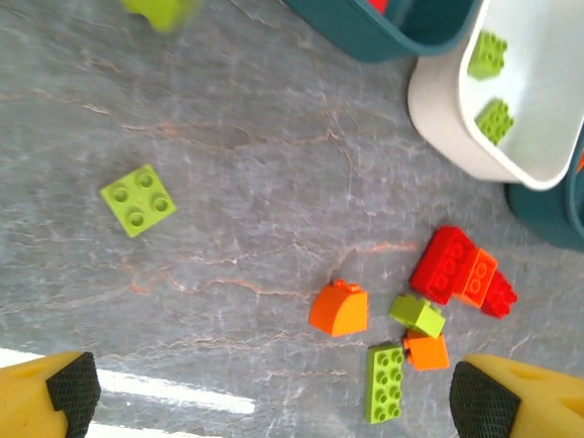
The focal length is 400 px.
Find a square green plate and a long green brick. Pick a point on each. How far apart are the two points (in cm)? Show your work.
Square green plate: pixel (138, 198), depth ≈ 22.6 cm
Long green brick: pixel (383, 382), depth ≈ 33.6 cm
Offset in the image plane ≈ 22.8 cm
Depth offset = 33.6 - 22.6 = 11.0 cm
Straight-line distance = √(offset in the image plane² + depth offset²) = √(22.8² + 11.0²) = 25.3 cm
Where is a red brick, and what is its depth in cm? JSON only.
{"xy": [444, 264], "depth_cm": 34.6}
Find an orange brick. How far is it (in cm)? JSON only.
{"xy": [473, 277], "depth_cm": 36.7}
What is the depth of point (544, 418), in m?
0.064
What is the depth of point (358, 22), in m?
0.253
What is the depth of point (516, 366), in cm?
8.1
